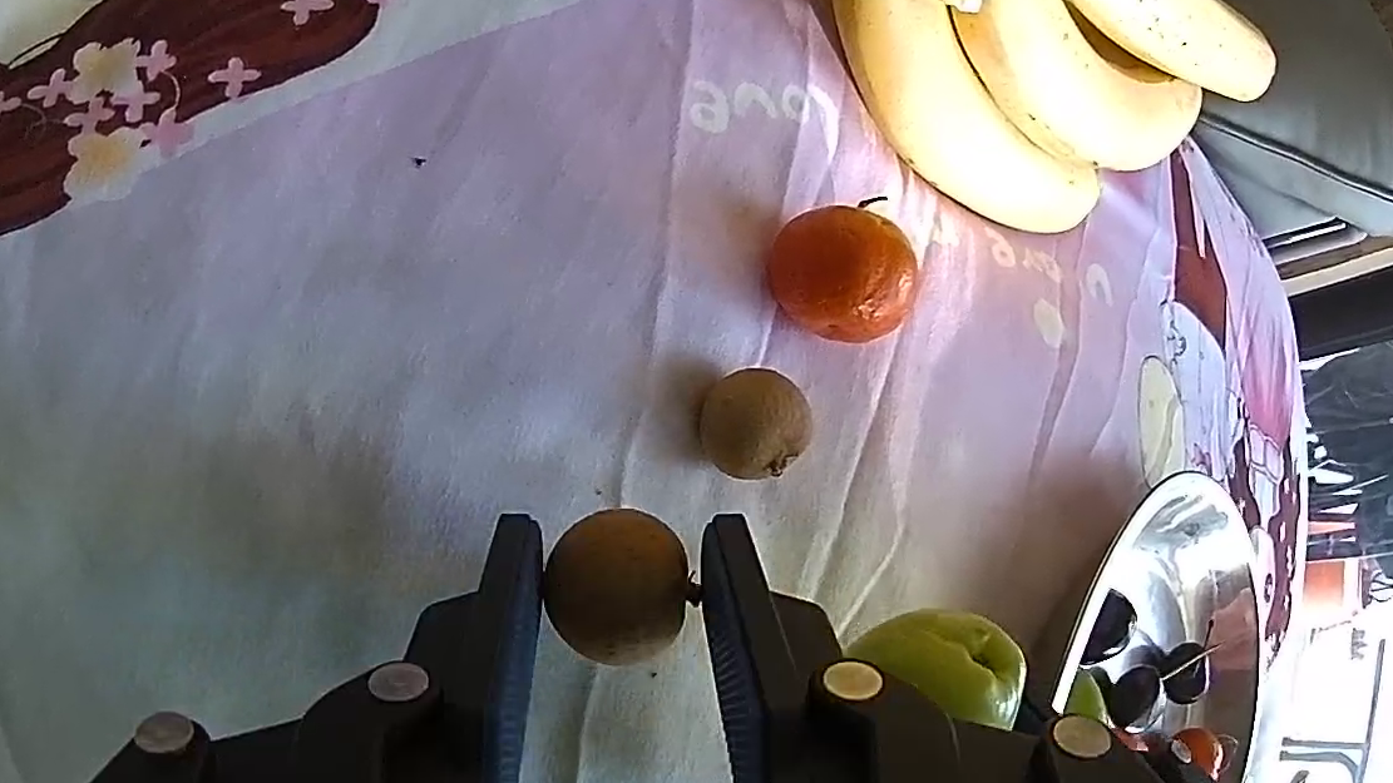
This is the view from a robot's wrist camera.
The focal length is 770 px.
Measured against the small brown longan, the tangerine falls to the right in the image.
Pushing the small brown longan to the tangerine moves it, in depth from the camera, farther
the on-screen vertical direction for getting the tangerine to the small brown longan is down
